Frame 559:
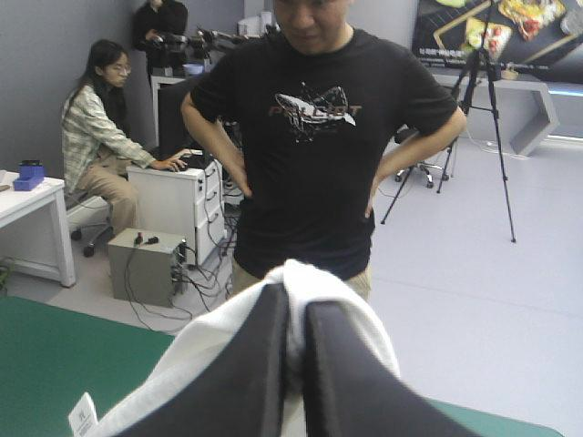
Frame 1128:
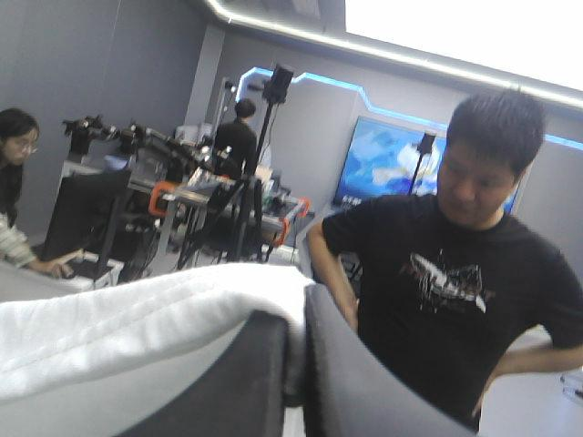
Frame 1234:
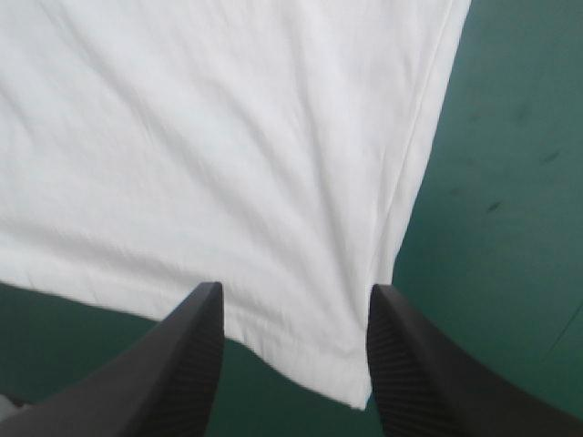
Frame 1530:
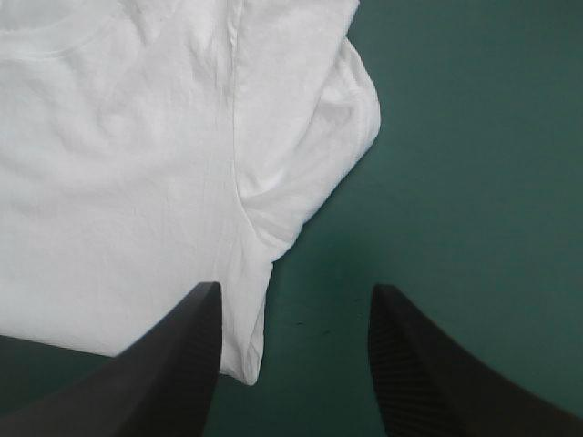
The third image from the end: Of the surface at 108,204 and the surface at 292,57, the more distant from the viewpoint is the surface at 292,57.
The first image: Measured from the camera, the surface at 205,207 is 2.5 m away.
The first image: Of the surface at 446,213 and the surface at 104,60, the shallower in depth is the surface at 104,60.
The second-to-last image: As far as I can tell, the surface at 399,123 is 0.2 m from the camera.
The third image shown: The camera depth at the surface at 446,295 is 0.2 m.
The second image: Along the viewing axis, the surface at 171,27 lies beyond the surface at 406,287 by 3.7 m.
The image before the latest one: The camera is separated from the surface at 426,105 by 0.2 m.
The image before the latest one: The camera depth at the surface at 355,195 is 0.2 m.
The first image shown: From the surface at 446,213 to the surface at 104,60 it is 2.6 m.
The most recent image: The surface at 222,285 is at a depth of 0.3 m.
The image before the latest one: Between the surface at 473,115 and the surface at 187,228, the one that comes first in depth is the surface at 473,115.
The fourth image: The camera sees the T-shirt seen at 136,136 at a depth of 0.3 m.
